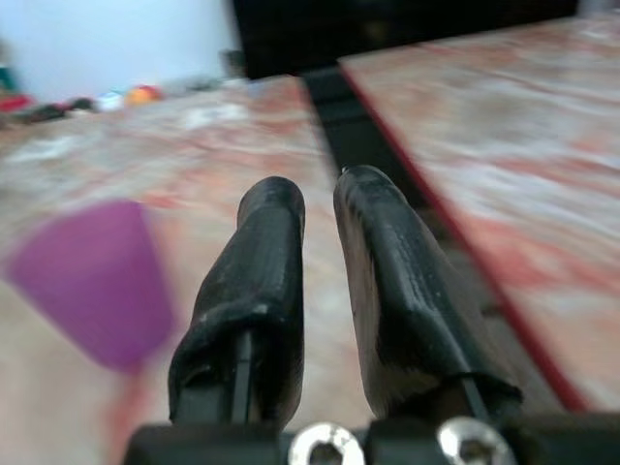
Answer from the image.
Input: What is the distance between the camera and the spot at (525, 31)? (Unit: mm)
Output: 856 millimetres.
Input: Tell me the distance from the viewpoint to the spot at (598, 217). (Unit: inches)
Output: 10.8 inches.
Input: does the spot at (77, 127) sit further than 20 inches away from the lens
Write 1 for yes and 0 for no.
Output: 1
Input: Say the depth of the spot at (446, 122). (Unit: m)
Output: 0.463 metres.
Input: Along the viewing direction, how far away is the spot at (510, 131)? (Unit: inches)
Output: 16.3 inches.
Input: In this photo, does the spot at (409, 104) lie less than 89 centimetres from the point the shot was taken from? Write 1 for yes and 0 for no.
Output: 1
